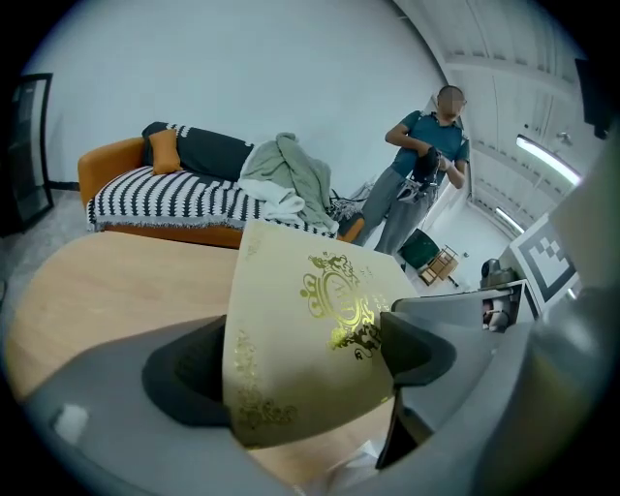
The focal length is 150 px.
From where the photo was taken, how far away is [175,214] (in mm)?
502

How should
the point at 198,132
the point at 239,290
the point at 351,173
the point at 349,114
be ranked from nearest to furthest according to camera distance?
the point at 239,290
the point at 198,132
the point at 349,114
the point at 351,173

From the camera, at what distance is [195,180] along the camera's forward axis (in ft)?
2.229

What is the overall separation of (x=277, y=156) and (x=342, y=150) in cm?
69.7

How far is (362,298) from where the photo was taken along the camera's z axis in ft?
0.325

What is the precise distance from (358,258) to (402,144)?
1.075 metres

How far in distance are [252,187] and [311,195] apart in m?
0.389

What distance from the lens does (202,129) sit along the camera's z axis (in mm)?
748

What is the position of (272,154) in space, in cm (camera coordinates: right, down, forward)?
(-25.4, -59.3, 90.1)

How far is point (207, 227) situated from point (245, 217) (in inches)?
7.17

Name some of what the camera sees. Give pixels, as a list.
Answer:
- standing person (435, 130)
- strip light (547, 160)

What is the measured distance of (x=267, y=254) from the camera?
90 mm

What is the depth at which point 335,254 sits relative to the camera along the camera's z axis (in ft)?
0.380

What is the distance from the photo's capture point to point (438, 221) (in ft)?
11.236

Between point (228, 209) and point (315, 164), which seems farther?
point (315, 164)

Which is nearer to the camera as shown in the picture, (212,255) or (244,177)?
(212,255)

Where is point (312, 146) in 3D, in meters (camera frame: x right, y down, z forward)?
(0.020, -0.818, 1.141)

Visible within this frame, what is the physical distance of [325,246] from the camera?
0.380ft
